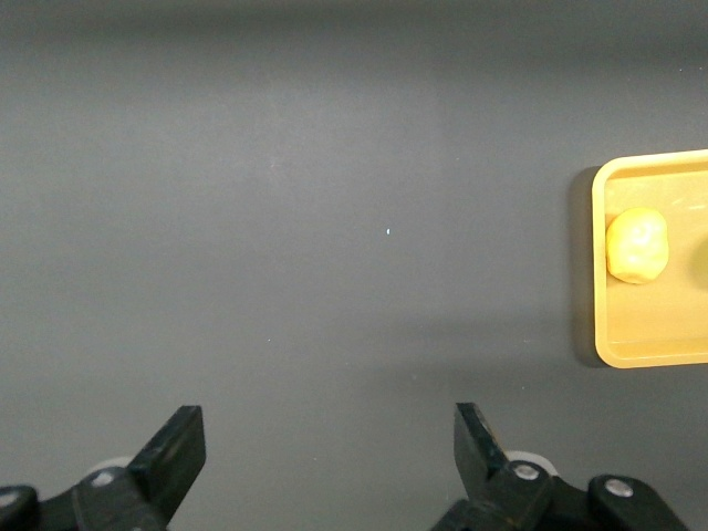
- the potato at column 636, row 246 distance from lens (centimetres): 50
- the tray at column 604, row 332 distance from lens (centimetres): 53
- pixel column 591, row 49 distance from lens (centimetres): 52
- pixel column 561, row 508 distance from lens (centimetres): 10
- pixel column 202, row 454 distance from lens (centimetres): 15
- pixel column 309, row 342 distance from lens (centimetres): 58
